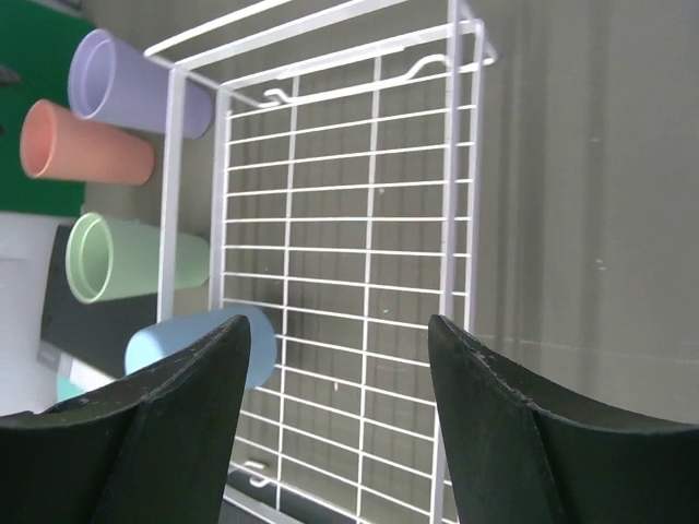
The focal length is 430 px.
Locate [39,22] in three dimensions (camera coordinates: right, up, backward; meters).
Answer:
(-0.456, 0.359, -0.625)

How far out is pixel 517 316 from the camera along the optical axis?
1.033ft

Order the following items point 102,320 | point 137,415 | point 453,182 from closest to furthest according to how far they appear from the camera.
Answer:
point 137,415
point 453,182
point 102,320

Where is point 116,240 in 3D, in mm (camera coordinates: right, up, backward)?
(-217, 23, -395)

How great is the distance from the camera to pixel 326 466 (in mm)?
405

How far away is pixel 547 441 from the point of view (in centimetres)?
6.3

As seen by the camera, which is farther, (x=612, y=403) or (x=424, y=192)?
(x=424, y=192)

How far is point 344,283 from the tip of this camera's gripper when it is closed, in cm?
24.8

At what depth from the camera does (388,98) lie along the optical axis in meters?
0.380

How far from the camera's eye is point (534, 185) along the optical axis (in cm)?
31.1

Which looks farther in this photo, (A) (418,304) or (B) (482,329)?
(A) (418,304)

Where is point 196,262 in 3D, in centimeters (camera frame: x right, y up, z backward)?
(-17.4, 0.3, -48.4)

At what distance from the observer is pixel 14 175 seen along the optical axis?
61.1cm

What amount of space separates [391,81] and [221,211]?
204mm

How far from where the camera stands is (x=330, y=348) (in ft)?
1.334

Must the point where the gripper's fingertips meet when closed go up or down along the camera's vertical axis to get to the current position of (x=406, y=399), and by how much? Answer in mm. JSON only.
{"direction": "down", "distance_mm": 91}

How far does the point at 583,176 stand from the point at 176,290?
46.3 cm

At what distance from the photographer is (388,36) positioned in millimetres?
381

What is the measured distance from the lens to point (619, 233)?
28.1 centimetres

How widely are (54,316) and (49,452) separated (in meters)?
0.789

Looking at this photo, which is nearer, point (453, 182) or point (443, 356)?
point (443, 356)

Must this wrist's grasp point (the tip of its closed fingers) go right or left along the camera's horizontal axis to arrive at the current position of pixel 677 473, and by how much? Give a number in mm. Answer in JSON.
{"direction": "right", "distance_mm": 37}

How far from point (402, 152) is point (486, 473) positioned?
0.315 metres

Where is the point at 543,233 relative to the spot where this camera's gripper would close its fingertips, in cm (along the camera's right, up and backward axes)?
(14.3, 4.4, -15.8)

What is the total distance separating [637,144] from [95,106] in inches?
19.82

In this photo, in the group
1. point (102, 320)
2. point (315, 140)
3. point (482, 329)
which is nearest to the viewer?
point (482, 329)

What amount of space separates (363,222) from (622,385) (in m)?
0.234
